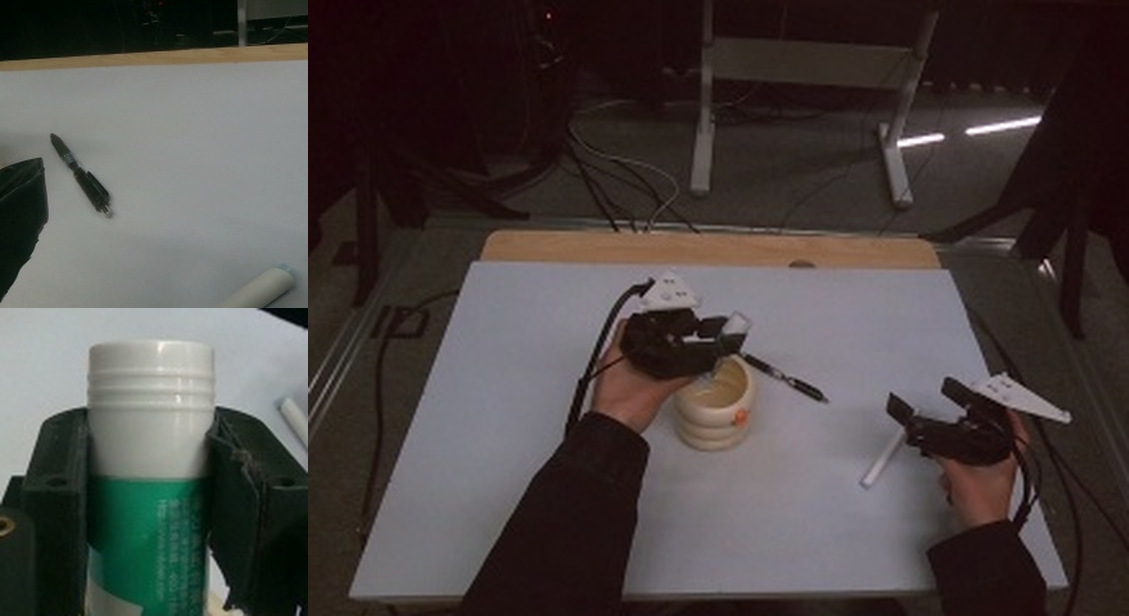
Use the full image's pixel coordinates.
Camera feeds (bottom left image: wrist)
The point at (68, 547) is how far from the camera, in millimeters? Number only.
74

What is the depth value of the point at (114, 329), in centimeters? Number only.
42.6

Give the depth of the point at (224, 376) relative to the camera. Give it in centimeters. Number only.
41.2

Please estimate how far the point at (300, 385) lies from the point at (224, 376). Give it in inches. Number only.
2.6

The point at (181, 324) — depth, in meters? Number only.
0.451

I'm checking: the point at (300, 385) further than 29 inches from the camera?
no

